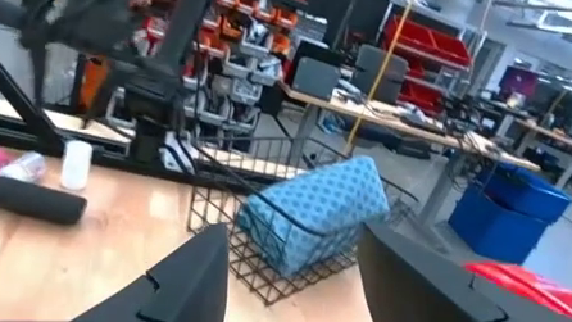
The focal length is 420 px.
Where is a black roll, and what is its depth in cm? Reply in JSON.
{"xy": [35, 202], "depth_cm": 47.3}
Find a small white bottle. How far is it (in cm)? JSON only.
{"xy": [77, 154], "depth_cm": 55.3}
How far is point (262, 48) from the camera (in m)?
2.179
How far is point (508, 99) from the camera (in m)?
5.164
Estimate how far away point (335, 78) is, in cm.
227.1
